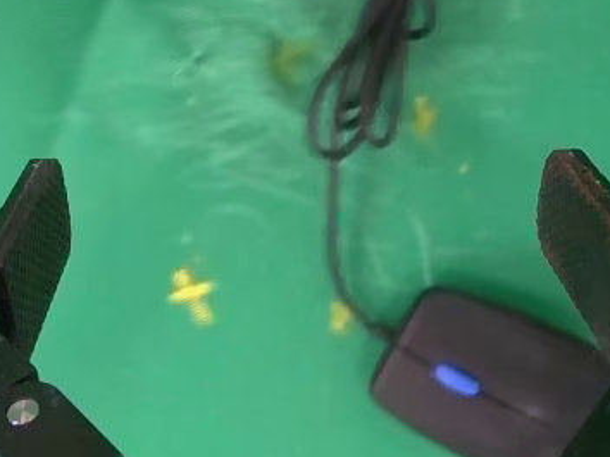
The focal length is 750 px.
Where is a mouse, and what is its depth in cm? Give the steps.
Location: (490, 380)
Edge pixels: (456, 453), (525, 315)
Apparent size = sqrt((525 - 456)**2 + (453 - 315)**2) = 154 px
Actual size ~ 6.0 cm
Depth = focal length * actual size / apparent size = 750 * 6.0 / 154 = 29.2 cm
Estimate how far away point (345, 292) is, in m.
0.270
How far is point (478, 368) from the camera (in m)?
0.281
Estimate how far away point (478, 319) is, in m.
0.277
